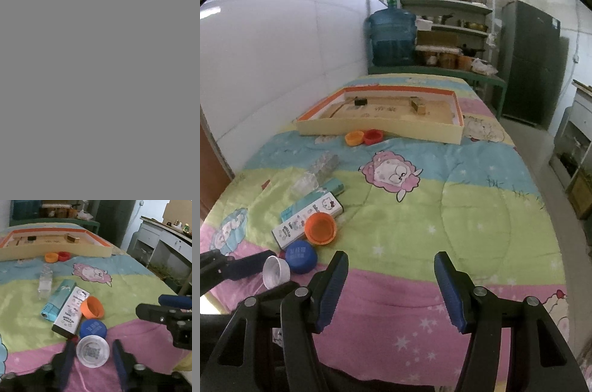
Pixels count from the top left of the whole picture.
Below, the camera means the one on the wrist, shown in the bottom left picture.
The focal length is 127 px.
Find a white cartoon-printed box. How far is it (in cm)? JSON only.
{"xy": [71, 312], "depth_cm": 14.6}
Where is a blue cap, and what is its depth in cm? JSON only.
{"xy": [93, 329], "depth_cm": 13.5}
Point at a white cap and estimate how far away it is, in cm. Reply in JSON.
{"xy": [93, 352], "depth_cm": 11.5}
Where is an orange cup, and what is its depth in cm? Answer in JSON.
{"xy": [92, 308], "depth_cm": 16.0}
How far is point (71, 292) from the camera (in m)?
0.18
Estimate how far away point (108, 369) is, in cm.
11.3
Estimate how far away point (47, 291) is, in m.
0.16
